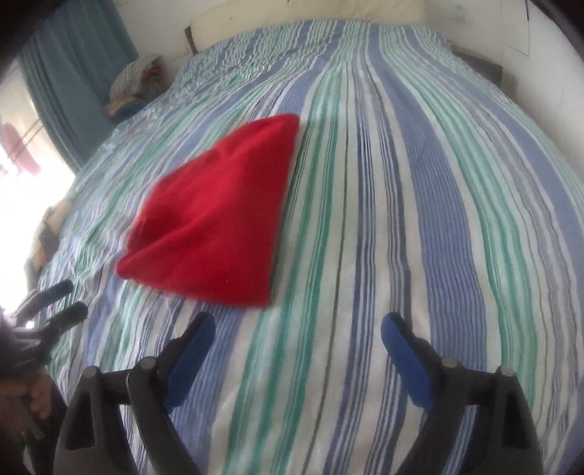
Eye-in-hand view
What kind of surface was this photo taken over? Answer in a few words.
A bed with a striped cover

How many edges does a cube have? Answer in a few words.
Twelve edges

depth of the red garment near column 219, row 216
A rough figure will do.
7 inches

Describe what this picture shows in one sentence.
A folded red cloth lies on a bed with a striped cover, with black gripper fingers visible along the bottom and left edges.

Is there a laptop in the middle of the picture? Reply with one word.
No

